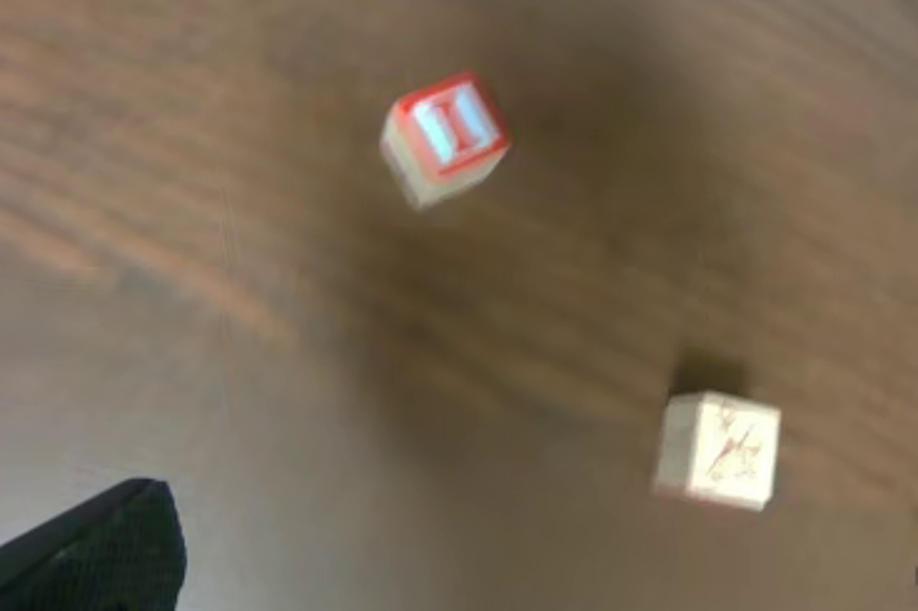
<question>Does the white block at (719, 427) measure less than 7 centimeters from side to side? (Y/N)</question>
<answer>Y.</answer>
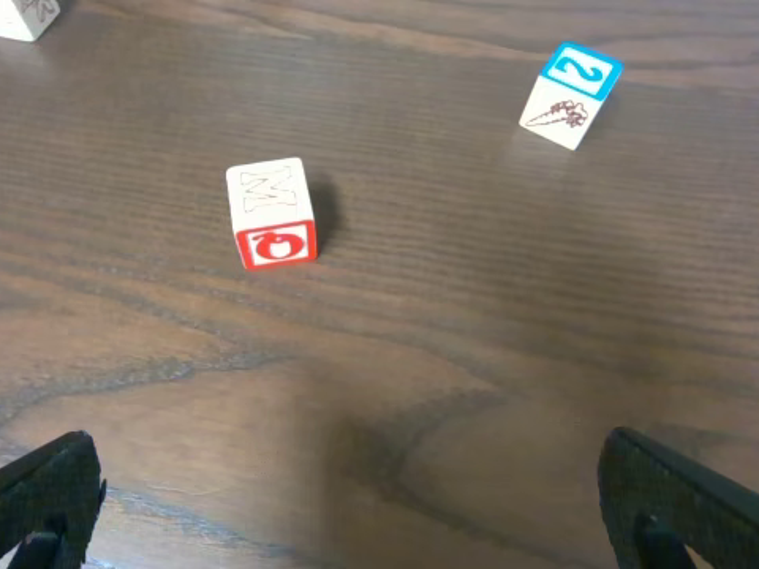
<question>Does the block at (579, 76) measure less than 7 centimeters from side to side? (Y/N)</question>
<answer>Y.</answer>
